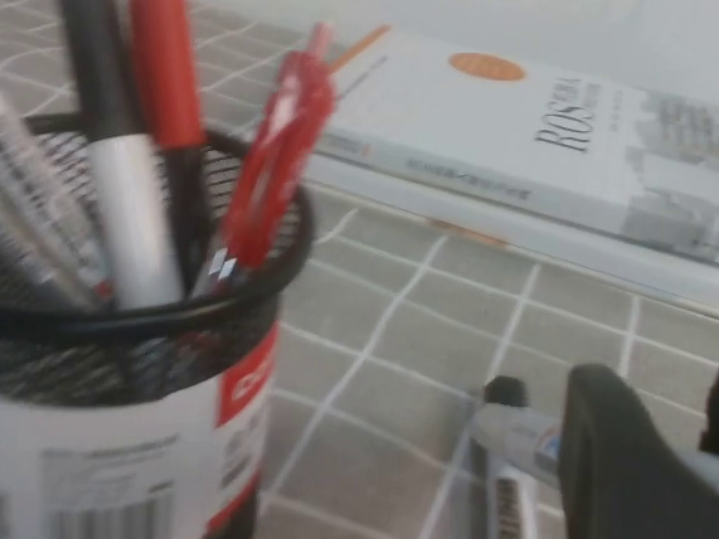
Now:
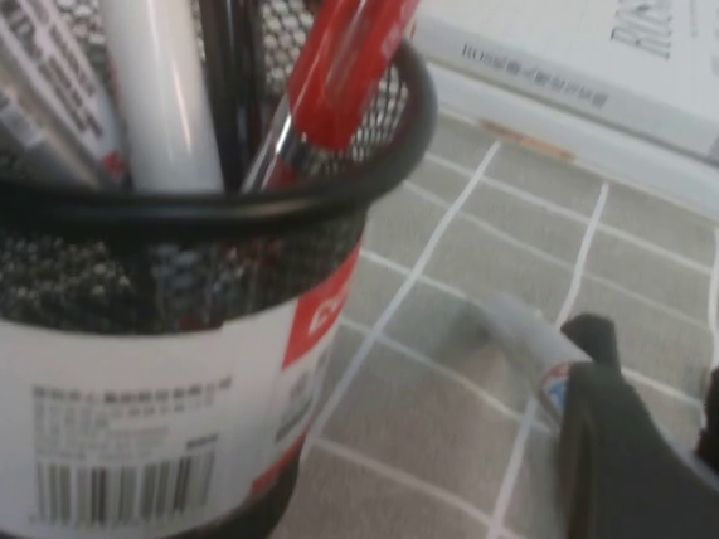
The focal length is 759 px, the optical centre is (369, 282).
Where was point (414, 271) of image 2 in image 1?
[363, 352]
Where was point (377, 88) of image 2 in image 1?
[281, 219]
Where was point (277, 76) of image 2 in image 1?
[218, 215]
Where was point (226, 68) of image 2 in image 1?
[179, 214]
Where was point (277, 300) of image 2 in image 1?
[207, 376]
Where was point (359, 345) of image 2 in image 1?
[310, 417]
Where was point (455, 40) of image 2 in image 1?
[398, 153]
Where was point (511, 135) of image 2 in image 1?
[454, 229]
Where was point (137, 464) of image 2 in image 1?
[116, 506]
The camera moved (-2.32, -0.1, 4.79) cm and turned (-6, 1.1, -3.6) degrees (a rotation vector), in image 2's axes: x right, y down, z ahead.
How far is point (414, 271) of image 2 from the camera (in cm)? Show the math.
In image 1: (363, 352)
Lens distortion: small
Corrected for the turn = (363, 352) rotated by (6, -1.1, 3.6) degrees = (347, 271)
Shift in x = 347 − 414 = -67 px
Pixels from centre = 347 − 369 = -22 px
Depth = (focal length × move right − pixels from centre × move ahead) / shift = (759 × (-2.32) − (-22) × 4.79) / (-67) = (-1760.88 − (-105.38)) / (-67) = -1655.5 / (-67) = 24.7 cm
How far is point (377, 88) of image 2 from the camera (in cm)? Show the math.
In image 1: (281, 219)
Lens distortion: small
Corrected for the turn = (281, 219) rotated by (6, -1.1, 3.6) degrees = (272, 132)
Shift in x = 272 − 377 = -105 px
Pixels from centre = 272 − 369 = -97 px
Depth = (focal length × move right − pixels from centre × move ahead) / shift = (759 × (-2.32) − (-97) × 4.79) / (-105) = (-1760.88 − (-464.63)) / (-105) = -1296.25 / (-105) = 12.3 cm
